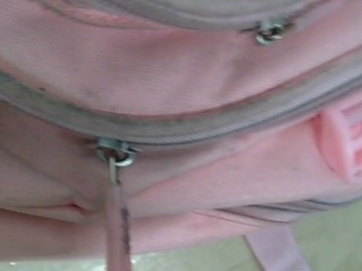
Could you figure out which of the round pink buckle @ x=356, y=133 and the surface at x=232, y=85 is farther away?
the round pink buckle @ x=356, y=133
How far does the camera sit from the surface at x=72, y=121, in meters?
0.093m
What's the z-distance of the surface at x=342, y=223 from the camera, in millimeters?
237mm
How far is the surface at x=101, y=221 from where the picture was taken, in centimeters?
11.4cm
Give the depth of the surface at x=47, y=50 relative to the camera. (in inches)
3.4in
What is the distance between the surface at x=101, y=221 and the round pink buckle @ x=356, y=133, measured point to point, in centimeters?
10.2cm
